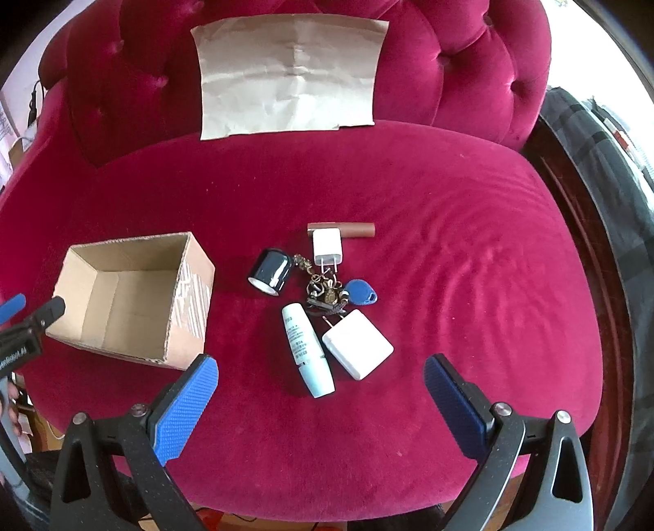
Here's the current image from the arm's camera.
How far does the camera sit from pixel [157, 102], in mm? It's about 326 mm away.
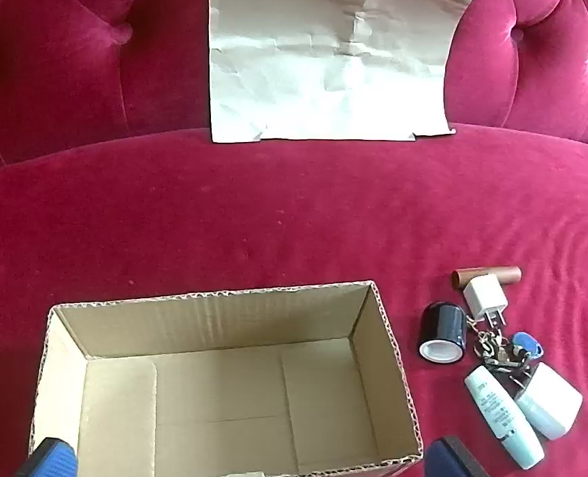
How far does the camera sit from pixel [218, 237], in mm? It's about 395 mm away.
